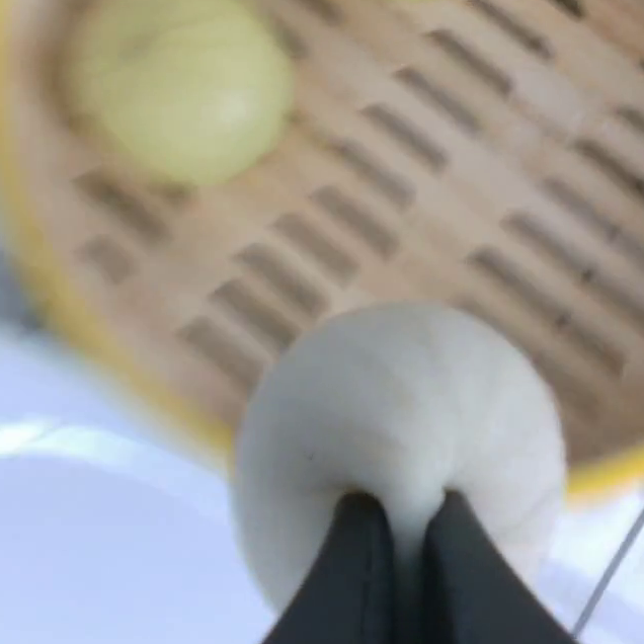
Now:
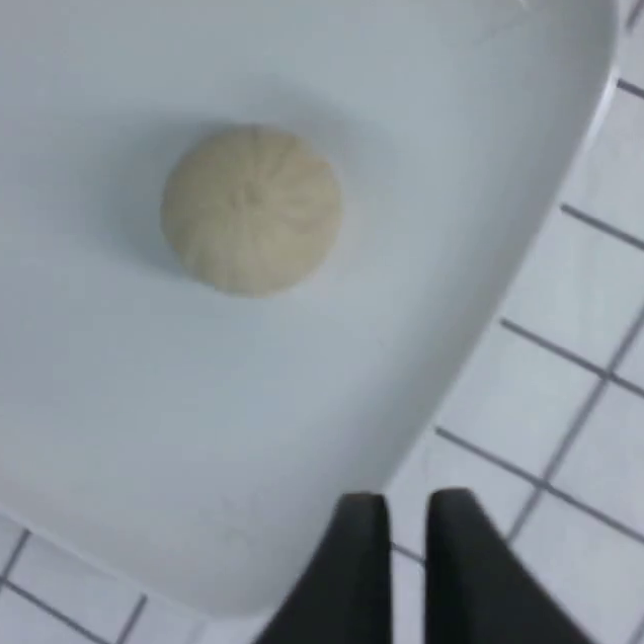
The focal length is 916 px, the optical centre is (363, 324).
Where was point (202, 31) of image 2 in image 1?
out of view
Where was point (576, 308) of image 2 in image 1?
out of view
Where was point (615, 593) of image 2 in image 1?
out of view
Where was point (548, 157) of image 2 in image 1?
out of view
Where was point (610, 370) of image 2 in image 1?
out of view
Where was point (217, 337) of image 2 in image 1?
out of view
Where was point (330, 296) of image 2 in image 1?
out of view
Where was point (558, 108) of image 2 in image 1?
out of view
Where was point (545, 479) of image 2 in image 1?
out of view
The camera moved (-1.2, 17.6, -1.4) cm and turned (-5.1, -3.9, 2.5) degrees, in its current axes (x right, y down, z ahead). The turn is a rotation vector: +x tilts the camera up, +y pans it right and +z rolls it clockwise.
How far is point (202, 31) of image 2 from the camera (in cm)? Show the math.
Match in image 1: out of view, so can't triangulate
Depth by eye ≈ 28.5 cm
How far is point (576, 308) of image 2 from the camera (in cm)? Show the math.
Match in image 1: out of view, so can't triangulate
Depth by eye ≈ 27.7 cm
